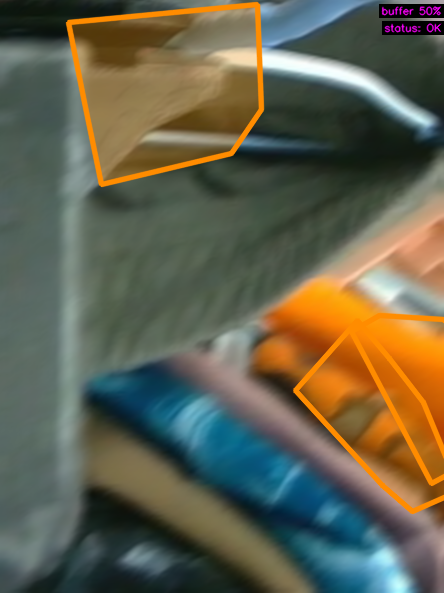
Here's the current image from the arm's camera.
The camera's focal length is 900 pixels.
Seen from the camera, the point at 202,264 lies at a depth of 26 cm.
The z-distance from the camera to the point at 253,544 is 45 cm.
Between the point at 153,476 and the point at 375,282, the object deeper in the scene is the point at 375,282.
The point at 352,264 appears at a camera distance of 87 cm.
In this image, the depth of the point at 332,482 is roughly 47 cm.
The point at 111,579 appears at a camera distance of 49 cm.
